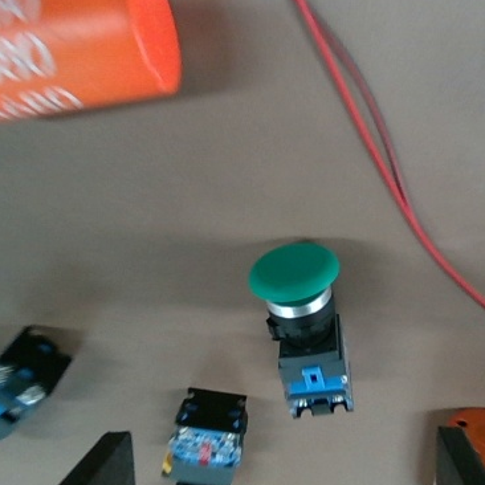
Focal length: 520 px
the green-capped button near <296, 318> ahead of fingertips along the gripper's axis	6 centimetres
the yellow-capped button near <204, 464> depth value	26 centimetres
sideways alignment to the yellow-capped button near <204, 464>	left 5 centimetres
